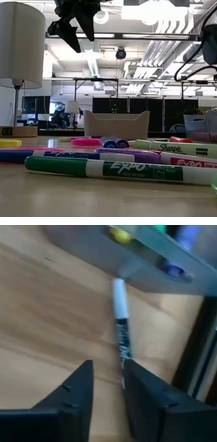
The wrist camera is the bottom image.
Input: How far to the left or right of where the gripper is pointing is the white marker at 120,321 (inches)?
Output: Right: 0.5 inches
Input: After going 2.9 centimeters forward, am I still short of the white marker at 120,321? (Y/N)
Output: Y
